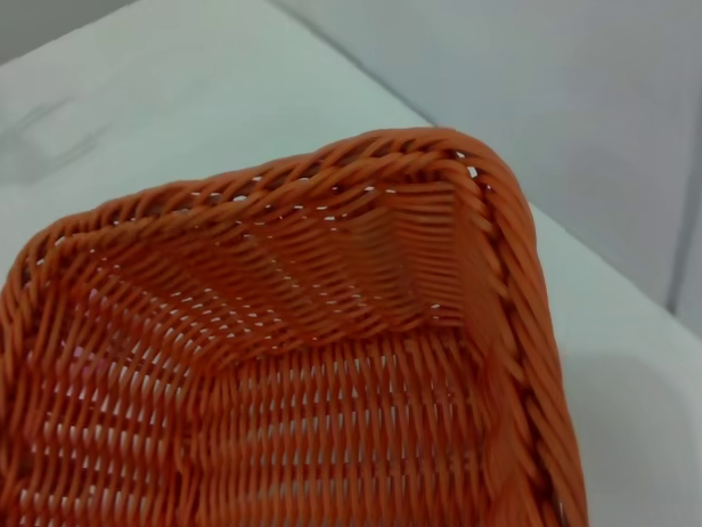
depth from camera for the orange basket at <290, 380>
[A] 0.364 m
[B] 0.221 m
[A] 0.364 m
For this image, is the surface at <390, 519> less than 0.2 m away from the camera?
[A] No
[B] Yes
[A] No
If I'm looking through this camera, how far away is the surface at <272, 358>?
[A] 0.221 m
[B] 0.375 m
[B] 0.375 m
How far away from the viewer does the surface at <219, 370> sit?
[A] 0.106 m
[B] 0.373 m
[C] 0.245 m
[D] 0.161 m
[B] 0.373 m
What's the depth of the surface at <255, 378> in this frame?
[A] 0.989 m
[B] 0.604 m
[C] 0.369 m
[C] 0.369 m
